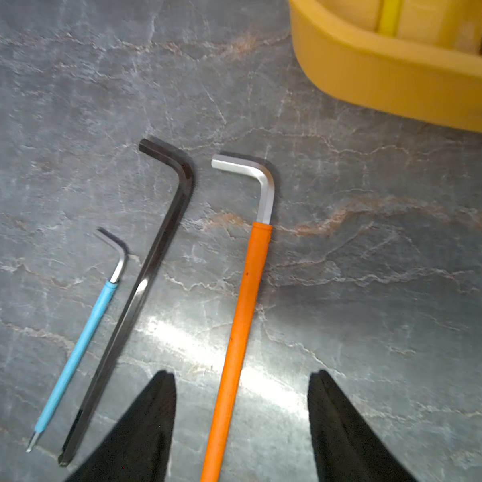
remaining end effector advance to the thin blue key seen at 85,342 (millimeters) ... 65
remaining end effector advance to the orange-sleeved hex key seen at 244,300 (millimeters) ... 61
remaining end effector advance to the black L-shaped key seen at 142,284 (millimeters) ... 75
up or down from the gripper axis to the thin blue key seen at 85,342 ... down
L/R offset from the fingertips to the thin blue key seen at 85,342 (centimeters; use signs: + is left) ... 9.9
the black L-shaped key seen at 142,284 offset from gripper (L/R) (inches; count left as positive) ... 2.3
